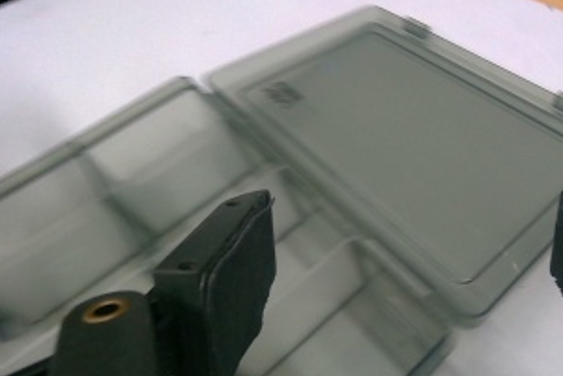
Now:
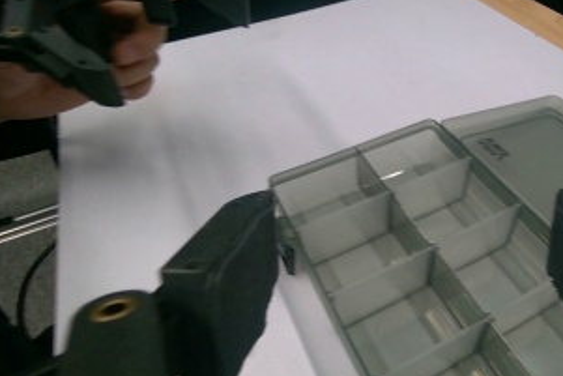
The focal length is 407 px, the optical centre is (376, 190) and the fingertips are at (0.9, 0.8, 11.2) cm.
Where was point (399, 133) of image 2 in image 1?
[139, 108]
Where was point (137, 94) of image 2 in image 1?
out of view
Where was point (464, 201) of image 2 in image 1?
[257, 173]
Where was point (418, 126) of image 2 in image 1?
[166, 91]
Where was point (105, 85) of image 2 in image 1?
out of view
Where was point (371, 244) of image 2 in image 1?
[129, 265]
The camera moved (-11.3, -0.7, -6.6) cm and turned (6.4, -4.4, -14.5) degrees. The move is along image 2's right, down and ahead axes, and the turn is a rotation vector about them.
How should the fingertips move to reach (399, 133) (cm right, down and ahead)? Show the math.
In image 1: (139, 108)
Lens distortion: small
Corrected for the turn = (139, 108) rotated by (-6.4, 4.4, 14.5) degrees = (204, 107)
Disparity in x = 204 - 399 = -195 px
Pixels from centre = 204 - 376 = -172 px
Depth = (focal length × move right - pixels from centre × move ahead) / disparity = (407 × (-11.3) - (-172) × (-6.6)) / (-195) = (-4599.1 - 1135.2) / (-195) = -5734.3 / (-195) = 29.4 cm
Right of the camera = (x - centre x) × depth / focal length = (399 - 376) × 29.4 / 407 = 1.7 cm
Down from the camera = (y - centre y) × depth / focal length = (133 - 190) × 29.4 / 407 = -4.1 cm
Offset = (right, down, depth) - fingertips = (1.7, -4.1, 29.4) - (0.9, 0.8, 11.2) = (0.8, -4.9, 18.2) cm
Between the fingers? no
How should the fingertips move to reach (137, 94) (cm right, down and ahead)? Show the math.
In image 1: out of view, so can't triangulate
Depth ≈ 28.8 cm
Right of the camera = (x - centre x) × depth / focal length = (137 - 376) × 28.8 / 407 = -16.9 cm
Down from the camera = (y - centre y) × depth / focal length = (94 - 190) × 28.8 / 407 = -6.8 cm
Offset = (right, down, depth) - fingertips = (-16.9, -6.8, 28.8) - (0.9, 0.8, 11.2) = (-17.8, -7.6, 17.6) cm
Between the fingers? no
